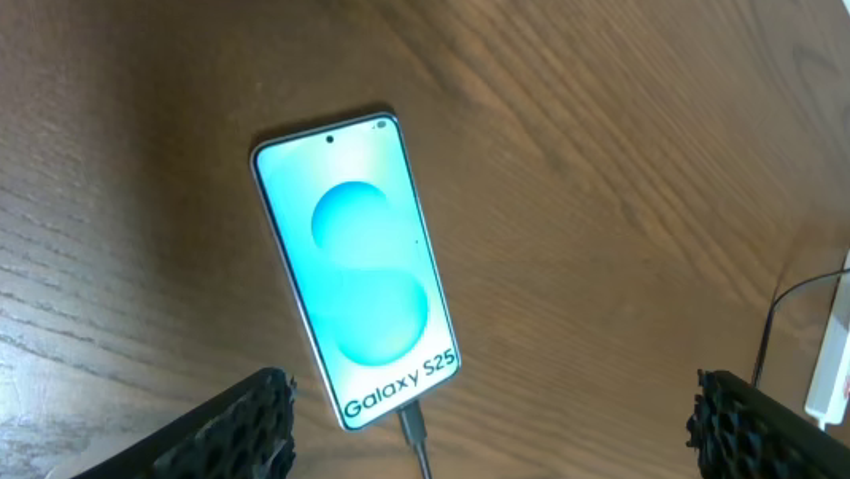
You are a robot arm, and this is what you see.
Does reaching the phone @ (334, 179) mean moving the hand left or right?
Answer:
Left.
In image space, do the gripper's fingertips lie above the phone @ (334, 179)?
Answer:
No.
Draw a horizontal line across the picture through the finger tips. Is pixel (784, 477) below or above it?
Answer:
Below.
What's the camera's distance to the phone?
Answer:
233 mm.
